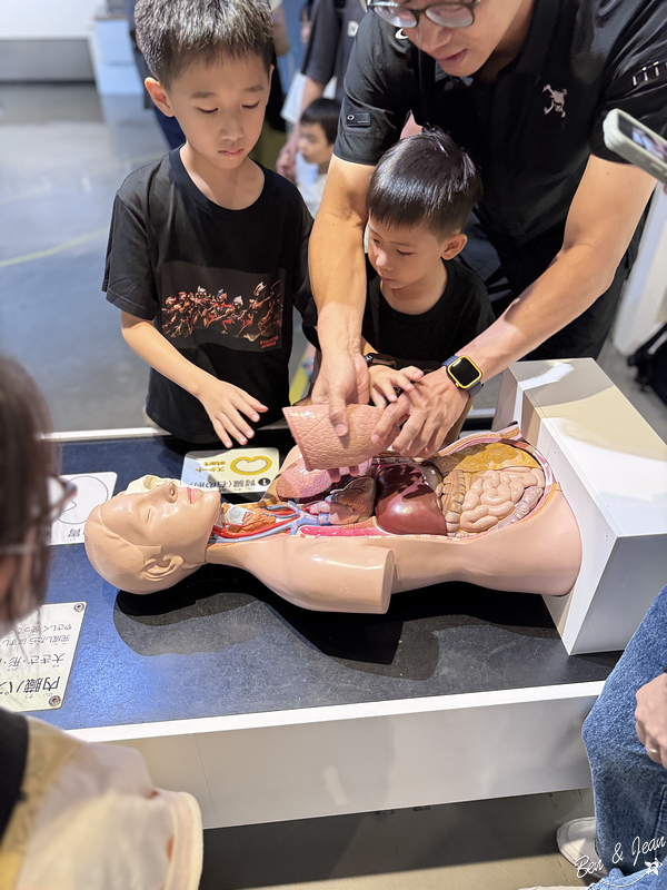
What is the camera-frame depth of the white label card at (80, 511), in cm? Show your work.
Opposite edges: (90, 473), (77, 543)
True span parallel to the image plane ≈ 16.4 cm
Apparent span = √((90 - 77)² + (543 - 473)²) = 71 px
Focal length ≈ 660 px
Distance = focal length × true span / apparent span = 660 × 16.4 / 71 = 152.5 cm
